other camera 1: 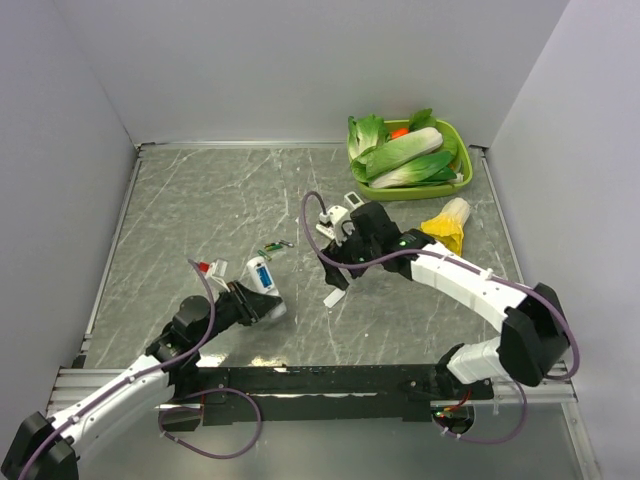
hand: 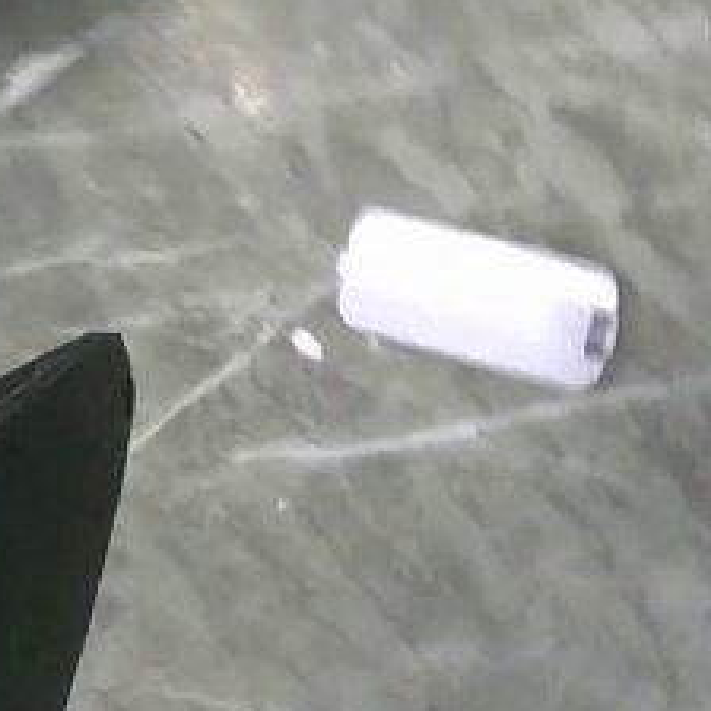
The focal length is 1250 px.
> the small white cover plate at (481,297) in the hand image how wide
2.9 centimetres
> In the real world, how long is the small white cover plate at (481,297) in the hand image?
6.3 centimetres
